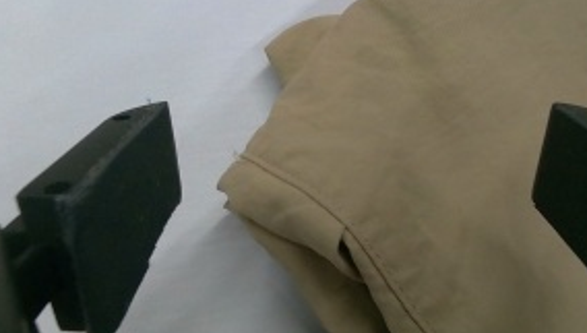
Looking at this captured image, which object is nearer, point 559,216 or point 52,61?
point 559,216

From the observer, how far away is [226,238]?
14.0cm

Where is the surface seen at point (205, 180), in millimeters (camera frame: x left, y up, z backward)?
(28, -5, -146)

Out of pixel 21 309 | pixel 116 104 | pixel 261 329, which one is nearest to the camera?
pixel 21 309

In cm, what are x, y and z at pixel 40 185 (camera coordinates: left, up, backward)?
(3.7, -0.3, -6.9)

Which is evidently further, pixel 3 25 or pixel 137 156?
pixel 3 25

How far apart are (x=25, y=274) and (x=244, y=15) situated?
0.418 feet

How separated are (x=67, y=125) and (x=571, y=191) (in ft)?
0.469

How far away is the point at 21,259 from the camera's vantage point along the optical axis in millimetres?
67

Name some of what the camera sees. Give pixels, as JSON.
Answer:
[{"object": "cloth", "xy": [470, 191]}]

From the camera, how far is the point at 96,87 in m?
0.153

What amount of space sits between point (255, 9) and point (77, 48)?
63 millimetres

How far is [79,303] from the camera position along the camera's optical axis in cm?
7.1

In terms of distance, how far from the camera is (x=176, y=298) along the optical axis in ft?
0.433

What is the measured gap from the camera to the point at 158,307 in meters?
0.131

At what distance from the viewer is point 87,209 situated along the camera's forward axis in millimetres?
71

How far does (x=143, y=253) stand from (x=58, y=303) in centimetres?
1.9

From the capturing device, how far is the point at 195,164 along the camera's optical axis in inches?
5.79
